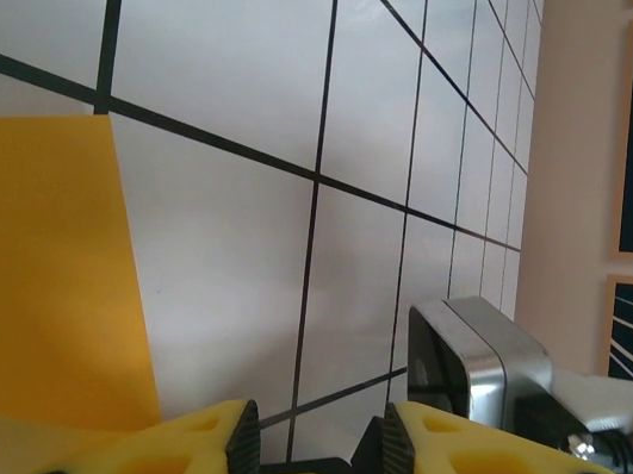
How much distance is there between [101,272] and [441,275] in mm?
273

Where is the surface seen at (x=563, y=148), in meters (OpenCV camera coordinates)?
(0.346, -0.124, 0.661)

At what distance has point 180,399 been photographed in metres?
0.145

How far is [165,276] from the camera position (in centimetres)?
13.7

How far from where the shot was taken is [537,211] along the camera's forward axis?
2.189 ft

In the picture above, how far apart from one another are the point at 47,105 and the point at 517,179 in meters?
0.553

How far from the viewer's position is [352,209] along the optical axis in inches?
9.00

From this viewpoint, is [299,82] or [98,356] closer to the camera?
[98,356]

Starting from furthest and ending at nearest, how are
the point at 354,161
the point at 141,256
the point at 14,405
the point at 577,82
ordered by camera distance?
1. the point at 577,82
2. the point at 354,161
3. the point at 141,256
4. the point at 14,405

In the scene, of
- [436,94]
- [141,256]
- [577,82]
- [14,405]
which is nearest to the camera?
[14,405]

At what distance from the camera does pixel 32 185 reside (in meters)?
0.106

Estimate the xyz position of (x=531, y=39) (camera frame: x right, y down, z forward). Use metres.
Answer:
(0.261, -0.239, 0.576)

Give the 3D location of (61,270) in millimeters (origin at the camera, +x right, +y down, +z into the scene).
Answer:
(-61, 8, 112)

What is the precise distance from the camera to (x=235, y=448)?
7.2 cm

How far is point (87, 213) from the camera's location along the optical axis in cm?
11.7

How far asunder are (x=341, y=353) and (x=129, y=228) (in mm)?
134

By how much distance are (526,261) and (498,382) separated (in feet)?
2.002

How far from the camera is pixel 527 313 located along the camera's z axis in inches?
26.05

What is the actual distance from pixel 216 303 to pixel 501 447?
0.346ft

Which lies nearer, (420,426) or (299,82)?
(420,426)

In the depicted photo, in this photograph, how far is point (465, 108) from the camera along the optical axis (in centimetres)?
37.2

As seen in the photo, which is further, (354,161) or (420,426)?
(354,161)

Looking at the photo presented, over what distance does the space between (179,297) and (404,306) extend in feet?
0.590
